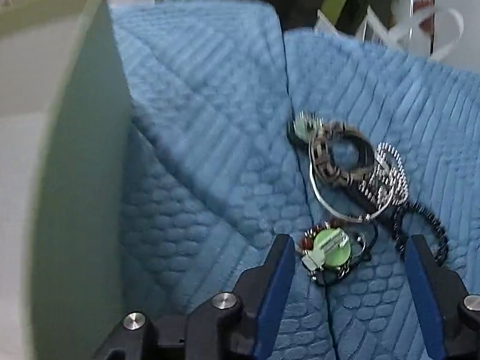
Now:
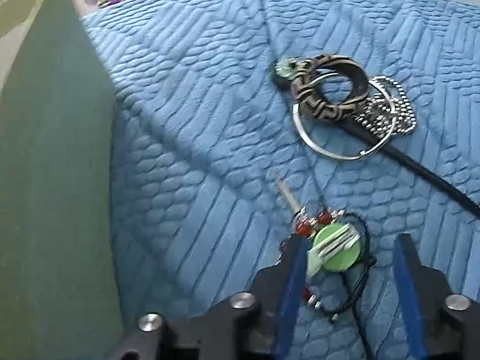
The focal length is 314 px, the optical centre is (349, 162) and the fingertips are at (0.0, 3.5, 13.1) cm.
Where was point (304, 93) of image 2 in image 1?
[323, 161]
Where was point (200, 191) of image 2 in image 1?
[212, 232]
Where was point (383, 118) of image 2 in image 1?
[382, 190]
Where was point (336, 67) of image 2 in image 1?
[348, 137]
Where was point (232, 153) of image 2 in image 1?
[245, 201]
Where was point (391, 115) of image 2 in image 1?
[389, 187]
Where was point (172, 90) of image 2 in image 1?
[190, 123]
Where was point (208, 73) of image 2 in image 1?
[227, 113]
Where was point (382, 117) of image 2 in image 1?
[381, 189]
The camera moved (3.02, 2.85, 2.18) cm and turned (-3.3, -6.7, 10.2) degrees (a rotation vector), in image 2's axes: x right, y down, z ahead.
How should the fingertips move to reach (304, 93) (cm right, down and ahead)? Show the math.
Match in image 1: (323, 161)
Lens distortion: small
With the camera's turn undone = (323, 161) rotated by (3.3, 6.7, -10.2) degrees = (358, 144)
Shift in x = 358 - 304 = 54 px
Pixels from centre = 358 - 349 = 9 px
Depth = (focal length * move right - pixels from centre * move ahead) / shift = (314 * 3.02 - 9 * 2.18) / 54 = (948.28 - 19.62) / 54 = 928.66 / 54 = 17.2 cm
Right of the camera = (x - centre x) * depth / focal length = (304 - 349) * 17.2 / 314 = -2.5 cm
Down from the camera = (y - centre y) * depth / focal length = (93 - 162) * 17.2 / 314 = -3.8 cm
From the fingertips = (right, down, depth) - fingertips = (-2.5, -3.8, 17.2) - (0.0, 3.5, 13.1) = (-2.5, -7.3, 4.1) cm
Between the fingers? no
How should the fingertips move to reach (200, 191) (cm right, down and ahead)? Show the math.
Match in image 1: (212, 232)
Lens distortion: noticeable, but triangulation still works here
With the camera's turn undone = (212, 232) rotated by (3.3, 6.7, -10.2) degrees = (267, 230)
Shift in x = 267 - 200 = 67 px
Pixels from centre = 267 - 349 = -82 px
Depth = (focal length * move right - pixels from centre * move ahead) / shift = (314 * 3.02 - (-82) * 2.18) / 67 = (948.28 - (-178.76)) / 67 = 1127.04 / 67 = 16.8 cm
Right of the camera ~ -8.6 cm
Down from the camera ~ 1.7 cm
From the fingertips = (right, down, depth) - fingertips = (-8.6, 1.7, 16.8) - (0.0, 3.5, 13.1) = (-8.6, -1.8, 3.7) cm
Between the fingers? no
